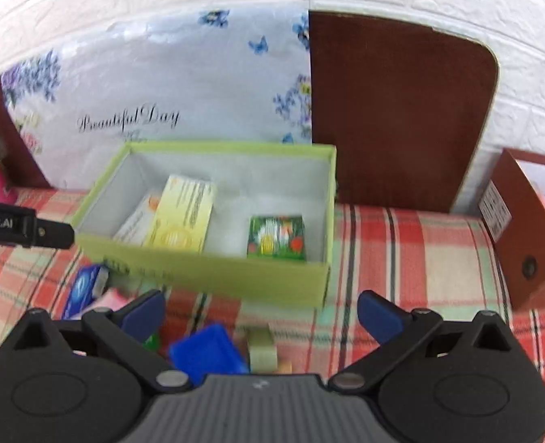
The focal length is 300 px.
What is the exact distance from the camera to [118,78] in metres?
0.299

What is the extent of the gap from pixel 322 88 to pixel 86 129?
330 millimetres

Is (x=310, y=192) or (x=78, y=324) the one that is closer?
(x=78, y=324)

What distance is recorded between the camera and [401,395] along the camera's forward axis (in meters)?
0.049

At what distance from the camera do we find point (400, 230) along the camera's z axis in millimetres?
355

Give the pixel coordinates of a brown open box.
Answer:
[526,223]

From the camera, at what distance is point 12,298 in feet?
1.022

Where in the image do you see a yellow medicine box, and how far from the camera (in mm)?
[184,220], 348 mm

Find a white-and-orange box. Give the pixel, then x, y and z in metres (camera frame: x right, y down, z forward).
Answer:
(136,220), at (-0.180, -0.002, 0.370)

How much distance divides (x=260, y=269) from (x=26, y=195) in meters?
0.557

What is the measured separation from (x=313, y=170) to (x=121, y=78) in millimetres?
260

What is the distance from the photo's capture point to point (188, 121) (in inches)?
13.32

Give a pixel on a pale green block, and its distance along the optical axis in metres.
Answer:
[261,347], 0.230 metres

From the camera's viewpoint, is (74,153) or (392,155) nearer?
(392,155)

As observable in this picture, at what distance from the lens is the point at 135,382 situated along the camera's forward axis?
0.168 feet

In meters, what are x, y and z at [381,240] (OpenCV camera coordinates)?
(0.133, 0.023, 0.348)

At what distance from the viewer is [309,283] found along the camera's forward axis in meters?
0.253

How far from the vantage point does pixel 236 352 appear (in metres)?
0.227

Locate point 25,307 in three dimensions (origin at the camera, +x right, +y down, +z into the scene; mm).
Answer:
(-346, 122, 304)

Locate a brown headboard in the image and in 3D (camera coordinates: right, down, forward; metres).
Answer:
(401, 114), at (0.142, -0.116, 0.295)

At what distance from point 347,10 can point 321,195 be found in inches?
8.96

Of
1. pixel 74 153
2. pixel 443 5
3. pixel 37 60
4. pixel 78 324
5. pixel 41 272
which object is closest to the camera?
pixel 78 324

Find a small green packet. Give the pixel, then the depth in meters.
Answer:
(277, 238), 0.337 meters
